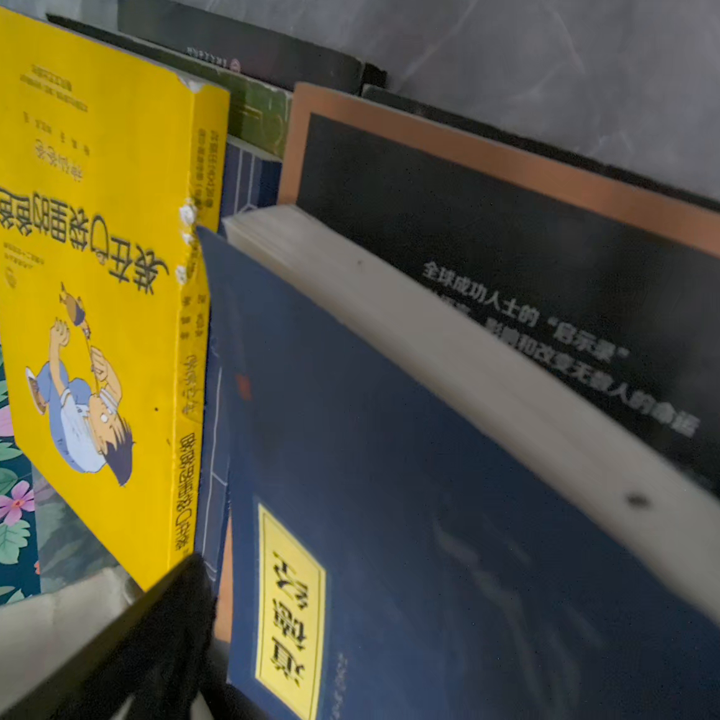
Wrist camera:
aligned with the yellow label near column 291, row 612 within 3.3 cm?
no
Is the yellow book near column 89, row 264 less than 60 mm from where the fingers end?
no
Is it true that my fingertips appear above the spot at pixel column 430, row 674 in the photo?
yes
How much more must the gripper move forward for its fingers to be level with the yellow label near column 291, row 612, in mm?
13 mm
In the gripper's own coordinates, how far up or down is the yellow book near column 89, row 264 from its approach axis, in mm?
up by 42 mm
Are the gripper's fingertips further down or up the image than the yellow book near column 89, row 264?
down
